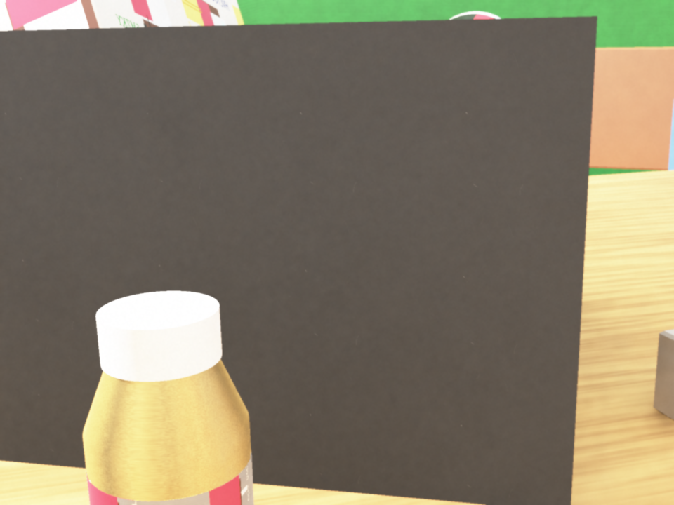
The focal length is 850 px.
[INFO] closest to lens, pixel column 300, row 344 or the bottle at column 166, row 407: The bottle at column 166, row 407
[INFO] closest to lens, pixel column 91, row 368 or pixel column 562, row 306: Pixel column 562, row 306
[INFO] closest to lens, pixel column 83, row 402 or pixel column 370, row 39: Pixel column 370, row 39
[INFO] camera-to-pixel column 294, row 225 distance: 29.6 centimeters
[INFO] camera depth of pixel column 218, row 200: 29.9 centimeters
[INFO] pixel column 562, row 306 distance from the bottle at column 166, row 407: 14.3 centimeters
